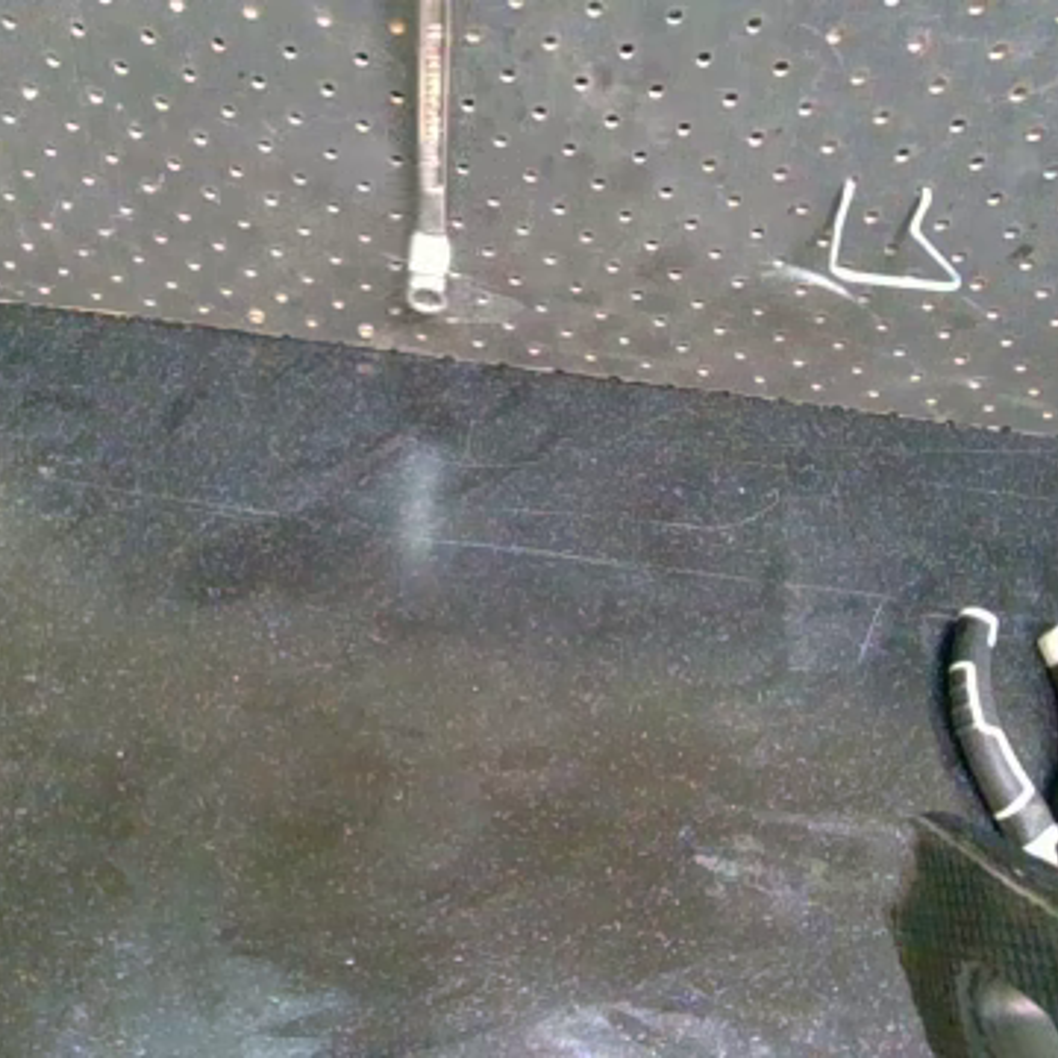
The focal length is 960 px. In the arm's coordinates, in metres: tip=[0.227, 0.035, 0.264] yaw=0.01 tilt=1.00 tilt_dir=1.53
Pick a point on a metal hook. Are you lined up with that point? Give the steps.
Metal hook: at (847, 274)
Where the gripper would land if lowered vertically: (380, 1023)
Offset right in the picture ≈ 0.167 m
Offset up in the picture ≈ 0.267 m
Picture right, in the arm's axes = (cos(yaw), sin(yaw)) = (cos(0.01), sin(0.01)) = (1.000, 0.010)
Picture up, in the arm's axes = (-sin(yaw), cos(yaw)) = (-0.010, 1.000)
Move = offset right × picture right + offset up × picture up = 0.167 × (1.000, 0.010) + 0.267 × (-0.010, 1.000) = (0.164, 0.269) m
Goal = tip + move = (0.227, 0.035) + (0.164, 0.269) = (0.391, 0.304) m
Length of the move = √(0.164² + 0.269²) = 0.315 m
Lined up (within 0.02 m)? 0.315 ≥ 0.02, so no
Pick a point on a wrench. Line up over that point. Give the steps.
Wrench: at (427, 251)
Where the gripper would land if lowered vertically: (380, 1023)
Offset right in the picture ≈ 0.001 m
Offset up in the picture ≈ 0.267 m
Picture right, in the arm's axes = (cos(yaw), sin(yaw)) = (cos(0.01), sin(0.01)) = (1.000, 0.010)
Picture up, in the arm's axes = (-sin(yaw), cos(yaw)) = (-0.010, 1.000)
Move = offset right × picture right + offset up × picture up = 0.001 × (1.000, 0.010) + 0.267 × (-0.010, 1.000) = (-0.002, 0.267) m
Goal = tip + move = (0.227, 0.035) + (-0.002, 0.267) = (0.225, 0.302) m
Length of the move = √((-0.002)² + 0.267²) = 0.267 m
Lined up already (within 0.02 m)? 0.267 ≥ 0.02, so no
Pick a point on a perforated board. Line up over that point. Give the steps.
Perforated board: at (110, 157)
Where the gripper would land if lowered vertically: (380, 1023)
Offset right in the picture ≈ -0.130 m
Offset up in the picture ≈ 0.301 m
Picture right, in the arm's axes = (cos(yaw), sin(yaw)) = (cos(0.01), sin(0.01)) = (1.000, 0.010)
Picture up, in the arm's axes = (-sin(yaw), cos(yaw)) = (-0.010, 1.000)
Move = offset right × picture right + offset up × picture up = -0.130 × (1.000, 0.010) + 0.301 × (-0.010, 1.000) = (-0.133, 0.300) m
Goal = tip + move = (0.227, 0.035) + (-0.133, 0.300) = (0.094, 0.335) m
Length of the move = √((-0.133)² + 0.300²) = 0.328 m
Lined up already (within 0.02 m)? 0.328 ≥ 0.02, so no
